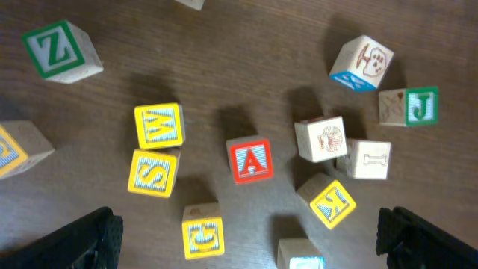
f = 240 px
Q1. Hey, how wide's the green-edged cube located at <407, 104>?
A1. about 0.03 m

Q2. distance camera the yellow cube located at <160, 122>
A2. about 0.17 m

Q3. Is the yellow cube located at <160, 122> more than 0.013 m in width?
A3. yep

